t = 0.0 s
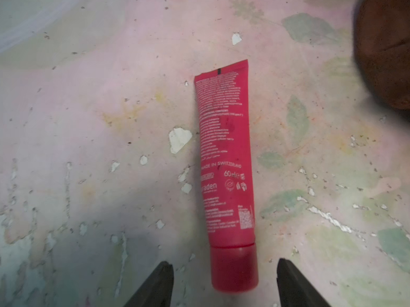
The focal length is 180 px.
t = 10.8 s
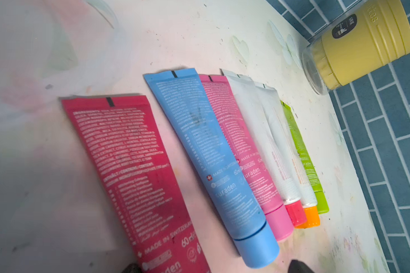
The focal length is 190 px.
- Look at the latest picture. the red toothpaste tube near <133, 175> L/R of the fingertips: left
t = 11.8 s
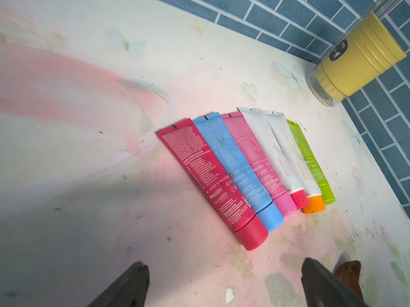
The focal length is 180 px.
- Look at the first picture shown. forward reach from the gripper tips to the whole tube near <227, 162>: 3.4 cm
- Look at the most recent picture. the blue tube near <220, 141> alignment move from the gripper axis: left: 0.6 cm and up: 0.9 cm
